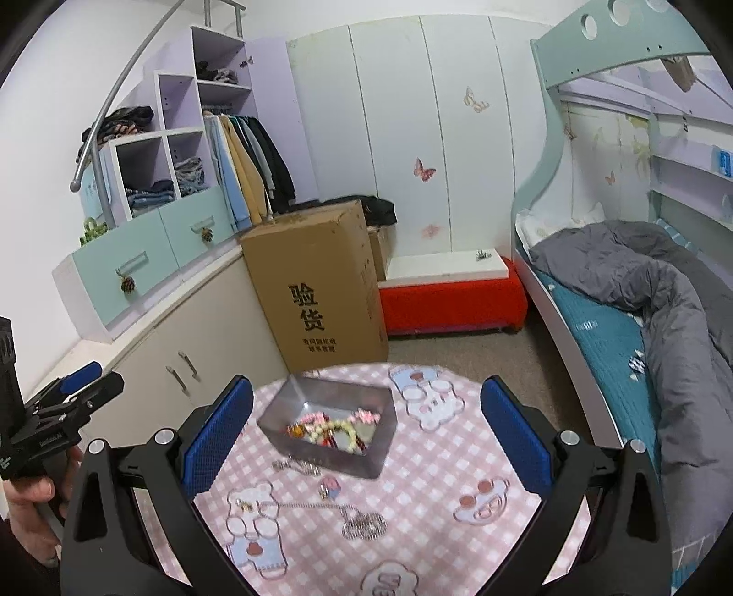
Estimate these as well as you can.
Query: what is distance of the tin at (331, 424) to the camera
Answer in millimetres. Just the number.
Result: 345
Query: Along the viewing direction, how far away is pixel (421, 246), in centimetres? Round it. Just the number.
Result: 164
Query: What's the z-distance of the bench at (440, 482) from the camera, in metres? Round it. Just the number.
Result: 0.26
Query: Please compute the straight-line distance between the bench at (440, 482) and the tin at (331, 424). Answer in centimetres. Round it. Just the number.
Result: 16
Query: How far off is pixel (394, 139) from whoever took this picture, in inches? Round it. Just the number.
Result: 53
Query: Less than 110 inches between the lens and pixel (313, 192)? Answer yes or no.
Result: Yes.
